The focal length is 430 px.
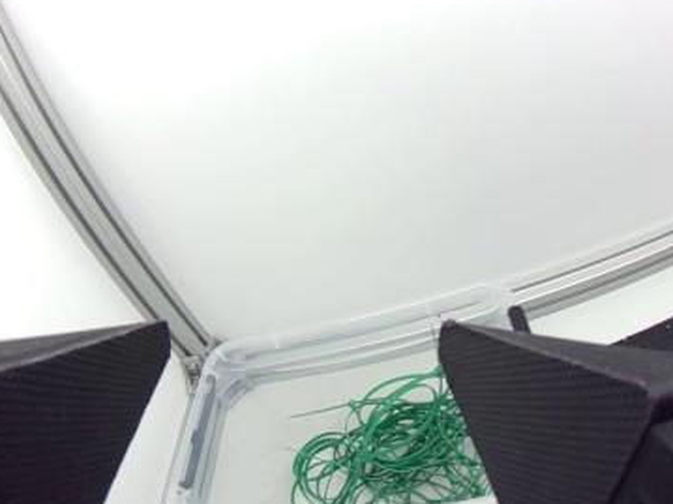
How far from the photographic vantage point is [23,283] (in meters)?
0.330

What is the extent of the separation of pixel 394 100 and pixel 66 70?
0.343m

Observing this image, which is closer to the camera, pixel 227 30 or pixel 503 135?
pixel 227 30

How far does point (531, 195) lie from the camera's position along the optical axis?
442 millimetres

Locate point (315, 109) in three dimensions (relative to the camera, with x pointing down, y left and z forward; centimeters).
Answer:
(-13.5, 1.9, 38.8)

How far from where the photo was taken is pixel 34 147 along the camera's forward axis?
35.4cm

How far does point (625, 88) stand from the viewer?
0.359 metres

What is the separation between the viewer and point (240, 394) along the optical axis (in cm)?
56.6

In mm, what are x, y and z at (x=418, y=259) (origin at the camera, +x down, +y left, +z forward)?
(10, -97, 496)

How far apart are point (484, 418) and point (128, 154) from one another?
1.464 feet

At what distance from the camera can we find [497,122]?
0.392 m

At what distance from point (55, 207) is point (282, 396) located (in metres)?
0.370

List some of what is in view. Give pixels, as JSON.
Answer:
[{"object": "bin", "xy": [205, 458]}]

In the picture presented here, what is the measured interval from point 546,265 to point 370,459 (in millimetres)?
319

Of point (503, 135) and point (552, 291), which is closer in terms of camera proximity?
point (503, 135)

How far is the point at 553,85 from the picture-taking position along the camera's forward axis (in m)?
0.364

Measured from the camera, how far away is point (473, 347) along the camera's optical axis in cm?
7.6

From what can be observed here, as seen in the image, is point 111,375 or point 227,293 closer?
point 111,375
